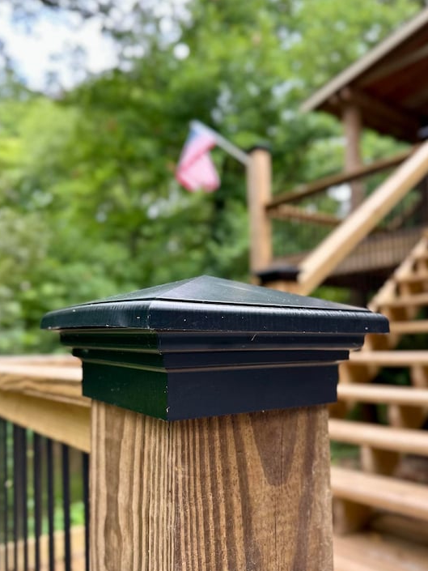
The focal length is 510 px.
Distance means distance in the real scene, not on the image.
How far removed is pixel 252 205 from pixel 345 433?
3432 millimetres

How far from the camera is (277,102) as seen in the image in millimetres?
10971

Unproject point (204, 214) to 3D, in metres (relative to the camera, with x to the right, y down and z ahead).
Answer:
(-0.21, -1.55, 11.04)

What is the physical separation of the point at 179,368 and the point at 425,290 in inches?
143

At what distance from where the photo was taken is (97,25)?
9.33 metres

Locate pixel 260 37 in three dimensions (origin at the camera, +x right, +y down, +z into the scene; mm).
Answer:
(1024, -5397, 11112)

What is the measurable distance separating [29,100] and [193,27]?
3.84 metres

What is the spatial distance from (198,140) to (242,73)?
12.9 feet

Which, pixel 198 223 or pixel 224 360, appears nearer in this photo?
pixel 224 360

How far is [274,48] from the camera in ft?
37.1

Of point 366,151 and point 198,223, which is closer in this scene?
point 198,223

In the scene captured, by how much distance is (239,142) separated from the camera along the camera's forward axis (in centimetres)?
1026

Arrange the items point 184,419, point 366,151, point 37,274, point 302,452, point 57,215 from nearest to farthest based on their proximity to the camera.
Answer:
point 184,419, point 302,452, point 37,274, point 57,215, point 366,151

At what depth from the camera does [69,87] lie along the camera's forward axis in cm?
1043

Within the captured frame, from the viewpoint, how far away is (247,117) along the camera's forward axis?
10.6 metres

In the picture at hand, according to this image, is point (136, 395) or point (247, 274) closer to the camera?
point (136, 395)

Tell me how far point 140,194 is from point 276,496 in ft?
35.5

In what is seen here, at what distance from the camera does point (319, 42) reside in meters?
12.1

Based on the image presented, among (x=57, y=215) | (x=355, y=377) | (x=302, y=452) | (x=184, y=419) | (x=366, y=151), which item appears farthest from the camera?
(x=366, y=151)

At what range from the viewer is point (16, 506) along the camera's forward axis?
4.44 ft

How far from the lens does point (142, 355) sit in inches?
23.3

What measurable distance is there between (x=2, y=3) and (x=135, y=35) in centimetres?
231

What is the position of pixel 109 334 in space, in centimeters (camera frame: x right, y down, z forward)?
(-13, 6, 63)
